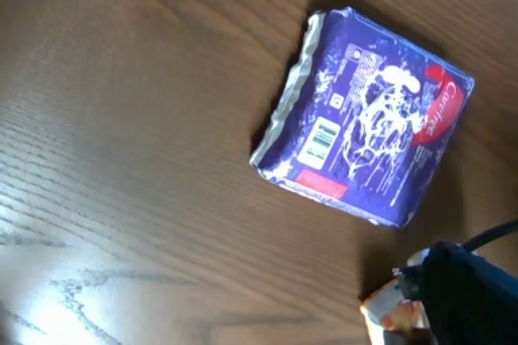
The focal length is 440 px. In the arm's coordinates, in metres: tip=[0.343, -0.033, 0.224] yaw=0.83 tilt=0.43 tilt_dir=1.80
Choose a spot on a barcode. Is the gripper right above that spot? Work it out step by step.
Barcode: pixel (318, 145)
Going straight down, the gripper lands at: (123, 124)
Gap right in the image ≈ 0.126 m
Gap up in the image ≈ -0.010 m
Image right, in the arm's axes = (cos(yaw), sin(yaw)) = (cos(0.83), sin(0.83)) = (0.675, 0.738)
Image up, in the arm's axes = (-sin(yaw), cos(yaw)) = (-0.738, 0.675)
Move = gap right × image right + gap up × image up = 0.126 × (0.675, 0.738) + (-0.010) × (-0.738, 0.675) = (0.092, 0.086) m
Target = tip + move = (0.343, -0.033) + (0.092, 0.086) = (0.435, 0.053) m
Length of the move = √(0.092² + 0.086²) = 0.126 m
Lined up (within 0.02 m)? 0.126 ≥ 0.02, so no
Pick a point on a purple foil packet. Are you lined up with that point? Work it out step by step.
Purple foil packet: pixel (372, 102)
Going straight down, the gripper lands at: (123, 124)
Gap right in the image ≈ 0.164 m
Gap up in the image ≈ 0.020 m
Image right, in the arm's axes = (cos(yaw), sin(yaw)) = (cos(0.83), sin(0.83)) = (0.675, 0.738)
Image up, in the arm's axes = (-sin(yaw), cos(yaw)) = (-0.738, 0.675)
Move = gap right × image right + gap up × image up = 0.164 × (0.675, 0.738) + 0.020 × (-0.738, 0.675) = (0.096, 0.135) m
Target = tip + move = (0.343, -0.033) + (0.096, 0.135) = (0.439, 0.102) m
Length of the move = √(0.096² + 0.135²) = 0.166 m
Lined up (within 0.02 m)? 0.166 ≥ 0.02, so no
